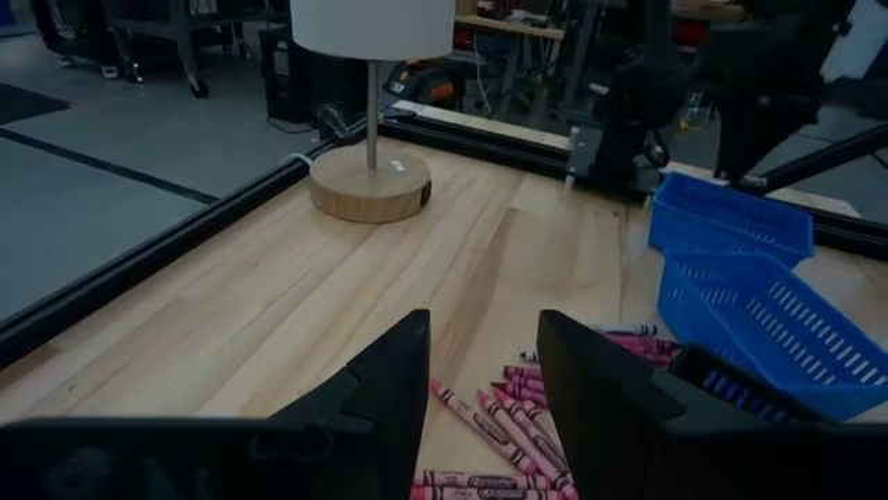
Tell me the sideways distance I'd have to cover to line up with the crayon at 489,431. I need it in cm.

1.7 right

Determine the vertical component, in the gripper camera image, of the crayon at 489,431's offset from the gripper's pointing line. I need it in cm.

15.3 down

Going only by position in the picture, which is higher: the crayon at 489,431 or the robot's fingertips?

the robot's fingertips

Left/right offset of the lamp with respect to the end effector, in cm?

9.5 left

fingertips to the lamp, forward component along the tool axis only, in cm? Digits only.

39.2

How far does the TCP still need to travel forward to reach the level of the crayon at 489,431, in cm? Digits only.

13.9

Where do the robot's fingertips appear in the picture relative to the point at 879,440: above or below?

above

